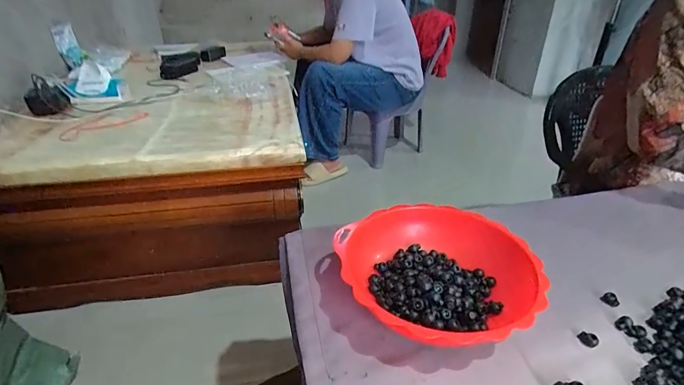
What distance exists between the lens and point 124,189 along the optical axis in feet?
3.512

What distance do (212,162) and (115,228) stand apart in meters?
0.358

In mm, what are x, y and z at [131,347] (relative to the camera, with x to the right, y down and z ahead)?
(-672, 494, 1263)

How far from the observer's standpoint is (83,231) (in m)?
1.113

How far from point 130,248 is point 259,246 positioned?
1.226 feet

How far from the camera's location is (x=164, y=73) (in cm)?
191.3

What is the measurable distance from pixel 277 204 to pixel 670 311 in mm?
898

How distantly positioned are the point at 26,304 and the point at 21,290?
0.202ft

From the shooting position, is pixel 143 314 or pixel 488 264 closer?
pixel 488 264

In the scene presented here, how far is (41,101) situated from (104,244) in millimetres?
585

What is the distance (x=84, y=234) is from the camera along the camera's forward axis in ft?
3.666

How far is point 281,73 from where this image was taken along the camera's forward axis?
6.248 ft

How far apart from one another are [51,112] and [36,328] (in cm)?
69.8

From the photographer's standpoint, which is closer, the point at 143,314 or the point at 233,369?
the point at 233,369

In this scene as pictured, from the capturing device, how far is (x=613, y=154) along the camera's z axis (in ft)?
2.886

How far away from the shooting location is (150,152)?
3.443 feet

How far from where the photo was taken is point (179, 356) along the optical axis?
1.287 m

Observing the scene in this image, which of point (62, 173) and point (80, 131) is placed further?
point (80, 131)

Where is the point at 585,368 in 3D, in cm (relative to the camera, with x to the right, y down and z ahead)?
(27.6, 20.0, 44.9)

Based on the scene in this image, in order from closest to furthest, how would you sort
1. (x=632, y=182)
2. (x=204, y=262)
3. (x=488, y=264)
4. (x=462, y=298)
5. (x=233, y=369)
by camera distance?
(x=462, y=298)
(x=488, y=264)
(x=632, y=182)
(x=233, y=369)
(x=204, y=262)

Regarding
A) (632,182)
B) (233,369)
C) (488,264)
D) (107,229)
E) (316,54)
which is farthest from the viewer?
(316,54)

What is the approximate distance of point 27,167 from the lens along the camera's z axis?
1.004m

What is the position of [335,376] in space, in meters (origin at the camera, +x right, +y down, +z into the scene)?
(-0.007, 0.199, 0.429)
